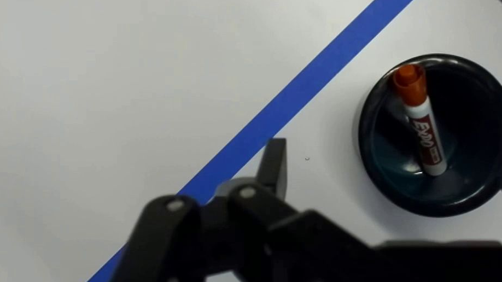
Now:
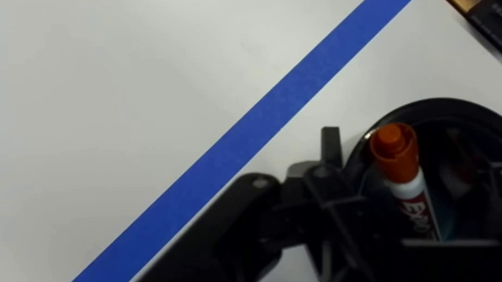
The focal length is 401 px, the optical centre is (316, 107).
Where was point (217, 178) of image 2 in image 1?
[289, 110]
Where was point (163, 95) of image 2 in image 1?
[249, 48]
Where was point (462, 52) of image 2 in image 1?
[487, 12]
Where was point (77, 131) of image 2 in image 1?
[191, 74]
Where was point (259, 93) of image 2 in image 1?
[320, 46]
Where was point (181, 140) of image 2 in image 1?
[263, 82]
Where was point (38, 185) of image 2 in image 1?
[168, 111]
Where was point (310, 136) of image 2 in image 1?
[358, 80]
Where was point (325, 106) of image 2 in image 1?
[370, 57]
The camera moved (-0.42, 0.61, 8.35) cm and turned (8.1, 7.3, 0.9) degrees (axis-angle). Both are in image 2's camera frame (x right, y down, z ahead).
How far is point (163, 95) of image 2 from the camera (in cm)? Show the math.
Match in image 1: (249, 48)
Lens distortion: small
Without the rotation = (249, 48) rotated by (-8.1, -7.3, -0.9) degrees = (195, 106)
Parallax in x = 195 - 163 = 32 px
Pixels from centre = 195 - 316 = -121 px
Depth = (focal length * move right - pixels from centre * move ahead) / parallax = (401 * (-0.42) - (-121) * 8.35) / 32 = (-168.42 - (-1010.35)) / 32 = 841.93 / 32 = 26.3 cm
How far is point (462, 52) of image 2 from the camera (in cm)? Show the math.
Match in image 1: (487, 12)
Lens distortion: small
Without the rotation = (487, 12) rotated by (-8.1, -7.3, -0.9) degrees = (425, 71)
Parallax in x = 425 - 462 = -37 px
Pixels from centre = 425 - 316 = 109 px
Depth = (focal length * move right - pixels from centre * move ahead) / parallax = (401 * (-0.42) - 109 * 8.35) / (-37) = (-168.42 - 910.15) / (-37) = -1078.57 / (-37) = 29.2 cm
